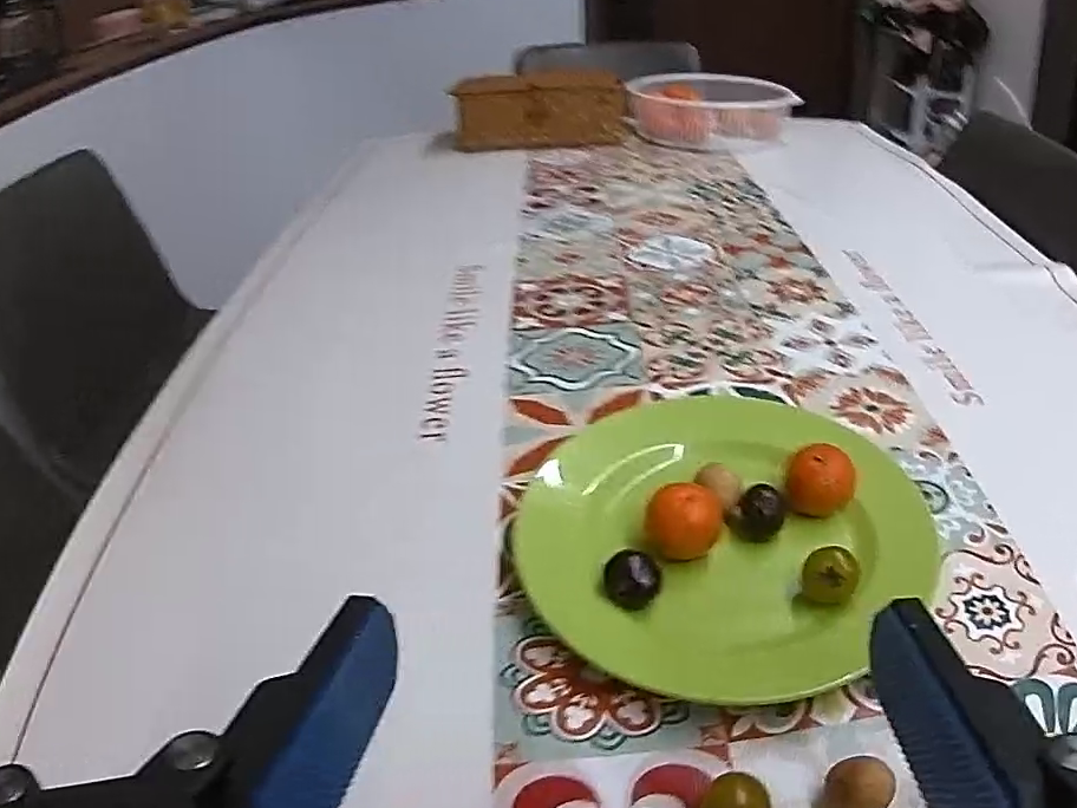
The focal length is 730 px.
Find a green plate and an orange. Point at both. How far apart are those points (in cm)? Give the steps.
Green plate: pixel (723, 632), depth ≈ 33.0 cm
Orange: pixel (684, 515), depth ≈ 35.5 cm
Gap in the image plane ≈ 5.6 cm
Depth gap = 35.5 − 33.0 = 2.5 cm
Straight-line distance = √(gap in the image plane² + depth gap²) = √(5.6² + 2.5²) = 6.1 cm
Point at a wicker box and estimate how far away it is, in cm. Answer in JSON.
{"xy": [546, 110], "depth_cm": 101.0}
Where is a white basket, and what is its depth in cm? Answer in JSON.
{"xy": [730, 110], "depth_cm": 97.7}
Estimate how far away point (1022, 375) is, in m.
0.53
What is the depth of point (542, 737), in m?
0.29
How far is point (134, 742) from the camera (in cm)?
26.6
